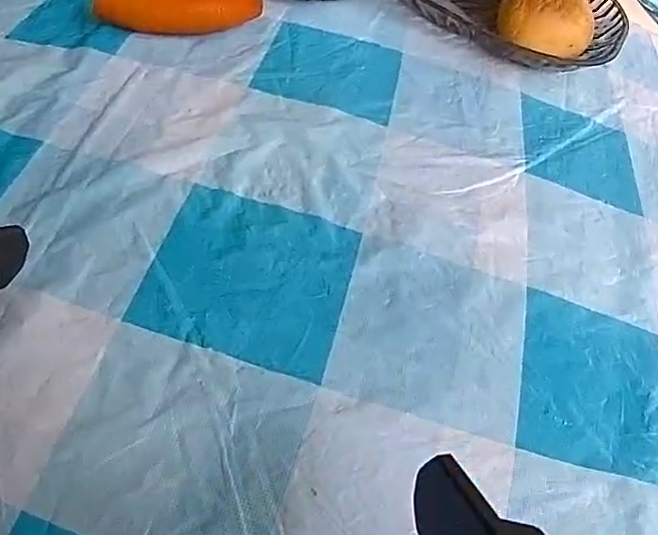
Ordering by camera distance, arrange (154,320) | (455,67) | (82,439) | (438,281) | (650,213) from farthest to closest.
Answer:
(455,67) > (650,213) > (438,281) > (154,320) > (82,439)

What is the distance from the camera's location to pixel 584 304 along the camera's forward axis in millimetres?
190

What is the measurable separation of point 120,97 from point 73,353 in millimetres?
106

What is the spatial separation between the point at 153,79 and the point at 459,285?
0.439 ft

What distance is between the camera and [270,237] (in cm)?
18.1

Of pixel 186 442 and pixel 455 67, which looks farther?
pixel 455 67

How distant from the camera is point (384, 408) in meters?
0.154

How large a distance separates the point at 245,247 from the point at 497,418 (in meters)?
0.086

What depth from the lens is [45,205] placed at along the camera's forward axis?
6.76 inches

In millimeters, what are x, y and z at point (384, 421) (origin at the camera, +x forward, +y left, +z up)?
(151, -15, -38)

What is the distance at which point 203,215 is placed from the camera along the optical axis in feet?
0.595

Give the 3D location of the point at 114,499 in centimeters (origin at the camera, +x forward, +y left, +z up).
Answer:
(12.4, 4.6, -5.2)

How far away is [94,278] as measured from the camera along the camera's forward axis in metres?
0.160

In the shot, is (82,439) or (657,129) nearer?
(82,439)

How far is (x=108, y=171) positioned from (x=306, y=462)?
11.0 centimetres

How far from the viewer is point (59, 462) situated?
0.415 feet

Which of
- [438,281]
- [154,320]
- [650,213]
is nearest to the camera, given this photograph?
[154,320]

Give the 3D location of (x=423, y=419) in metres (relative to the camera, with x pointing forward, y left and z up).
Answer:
(0.154, -0.025, -0.038)

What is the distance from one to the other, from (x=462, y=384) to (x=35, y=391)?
0.366ft

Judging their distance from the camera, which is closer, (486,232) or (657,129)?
(486,232)

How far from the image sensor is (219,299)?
164 mm

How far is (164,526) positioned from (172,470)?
0.014 m

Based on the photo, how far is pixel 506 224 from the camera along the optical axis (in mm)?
205
